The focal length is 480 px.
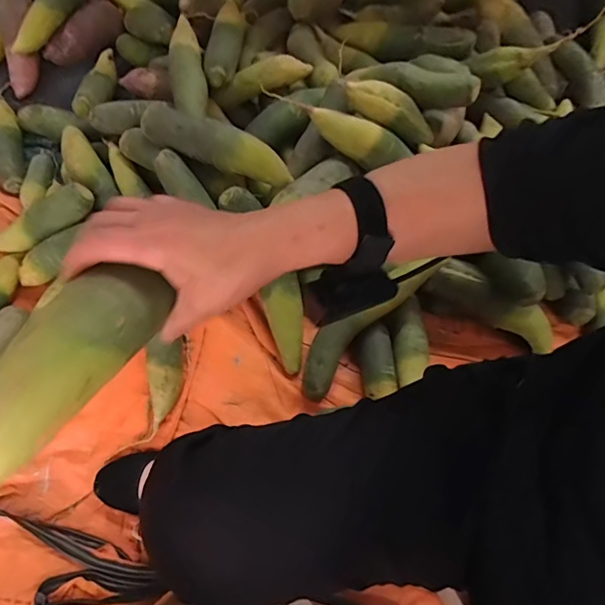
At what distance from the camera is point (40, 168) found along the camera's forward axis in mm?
880

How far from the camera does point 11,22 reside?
3.154 feet

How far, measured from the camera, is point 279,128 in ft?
2.861

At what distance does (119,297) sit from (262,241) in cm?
9.8

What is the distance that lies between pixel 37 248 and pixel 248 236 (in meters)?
0.594

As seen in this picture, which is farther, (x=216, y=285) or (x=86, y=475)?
(x=86, y=475)

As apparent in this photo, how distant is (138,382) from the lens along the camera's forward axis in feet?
2.533

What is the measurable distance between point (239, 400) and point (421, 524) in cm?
44.4

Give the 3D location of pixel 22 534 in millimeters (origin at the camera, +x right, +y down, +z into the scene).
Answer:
(-406, 337, 634)

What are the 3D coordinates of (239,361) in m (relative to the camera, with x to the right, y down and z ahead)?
(-0.107, 0.099, 0.791)

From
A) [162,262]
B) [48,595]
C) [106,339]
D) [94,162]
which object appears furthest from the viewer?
[94,162]

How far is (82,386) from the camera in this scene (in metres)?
0.274

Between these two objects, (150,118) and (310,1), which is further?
(310,1)

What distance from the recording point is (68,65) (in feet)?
3.363

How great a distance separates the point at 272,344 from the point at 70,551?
0.434 meters

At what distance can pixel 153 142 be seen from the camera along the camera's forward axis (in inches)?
30.49

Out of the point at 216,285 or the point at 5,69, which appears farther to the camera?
the point at 5,69

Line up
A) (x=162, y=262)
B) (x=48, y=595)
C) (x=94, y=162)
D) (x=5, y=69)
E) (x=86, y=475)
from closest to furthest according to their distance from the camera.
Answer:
(x=162, y=262) → (x=48, y=595) → (x=86, y=475) → (x=94, y=162) → (x=5, y=69)

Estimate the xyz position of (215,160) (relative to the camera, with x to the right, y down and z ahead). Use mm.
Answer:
(-139, -219, 769)

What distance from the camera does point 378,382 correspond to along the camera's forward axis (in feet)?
2.486

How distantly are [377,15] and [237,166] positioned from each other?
53.4 cm

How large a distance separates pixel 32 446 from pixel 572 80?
1.127m

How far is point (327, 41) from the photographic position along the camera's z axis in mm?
1024
